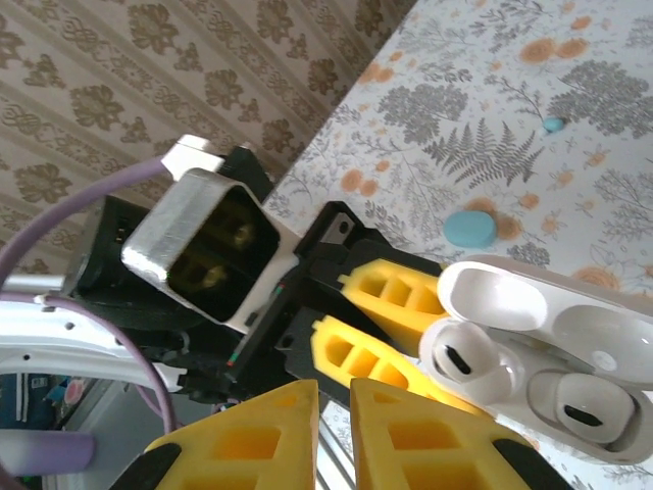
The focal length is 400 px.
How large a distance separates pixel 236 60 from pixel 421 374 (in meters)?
0.661

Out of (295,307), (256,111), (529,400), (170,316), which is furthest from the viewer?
(256,111)

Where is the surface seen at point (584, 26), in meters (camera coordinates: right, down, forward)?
(0.321, -0.275, 0.496)

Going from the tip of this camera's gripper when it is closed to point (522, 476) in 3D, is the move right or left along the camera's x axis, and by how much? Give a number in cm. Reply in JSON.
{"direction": "right", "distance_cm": 2.5}

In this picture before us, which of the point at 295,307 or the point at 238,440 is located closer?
the point at 238,440

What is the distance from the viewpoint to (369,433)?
0.066 metres

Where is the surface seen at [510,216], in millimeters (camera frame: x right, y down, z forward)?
(210, -32, 459)

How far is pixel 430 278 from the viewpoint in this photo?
146 mm

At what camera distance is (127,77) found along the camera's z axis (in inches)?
22.97

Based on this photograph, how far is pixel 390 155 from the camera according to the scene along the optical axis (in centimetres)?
60.2

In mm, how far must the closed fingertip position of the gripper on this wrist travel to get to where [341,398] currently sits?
43

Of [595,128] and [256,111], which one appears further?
[256,111]

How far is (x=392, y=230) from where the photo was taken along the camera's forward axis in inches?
21.62

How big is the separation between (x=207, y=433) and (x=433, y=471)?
3.7cm

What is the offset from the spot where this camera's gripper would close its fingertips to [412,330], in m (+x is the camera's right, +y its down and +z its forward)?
(0.028, -0.005, 0.048)

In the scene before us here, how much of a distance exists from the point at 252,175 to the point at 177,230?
0.040m

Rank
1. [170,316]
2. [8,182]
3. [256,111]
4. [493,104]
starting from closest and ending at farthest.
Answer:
[170,316] < [493,104] < [8,182] < [256,111]

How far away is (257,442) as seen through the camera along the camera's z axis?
0.236ft

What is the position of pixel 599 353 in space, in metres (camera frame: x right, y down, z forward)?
(0.069, 0.028, 0.101)

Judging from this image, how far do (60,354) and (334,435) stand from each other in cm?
31.4

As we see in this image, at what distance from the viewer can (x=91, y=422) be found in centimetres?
79.7

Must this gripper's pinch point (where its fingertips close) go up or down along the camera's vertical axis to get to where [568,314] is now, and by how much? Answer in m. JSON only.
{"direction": "up", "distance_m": 0.018}

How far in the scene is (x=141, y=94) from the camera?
0.605 metres

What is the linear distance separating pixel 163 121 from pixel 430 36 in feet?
1.504

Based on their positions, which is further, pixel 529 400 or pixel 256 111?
pixel 256 111

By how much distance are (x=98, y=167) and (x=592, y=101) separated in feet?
2.258

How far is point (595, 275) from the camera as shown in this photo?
387 millimetres
